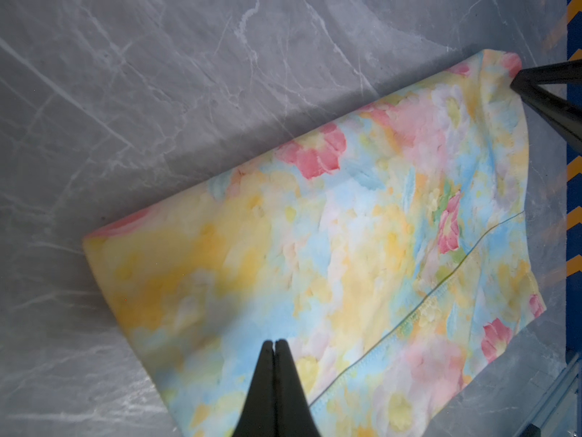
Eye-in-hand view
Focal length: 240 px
From where the picture was taken, pixel column 467, row 102 is about 20.4 centimetres away.
As the crow flies, pixel column 135, row 132 to pixel column 467, row 102 is 24.0 centimetres.
Looking through the camera, pixel column 135, row 132 is about 11.0 centimetres away.
The distance from the camera to pixel column 481, row 188 is 22.9 centimetres.
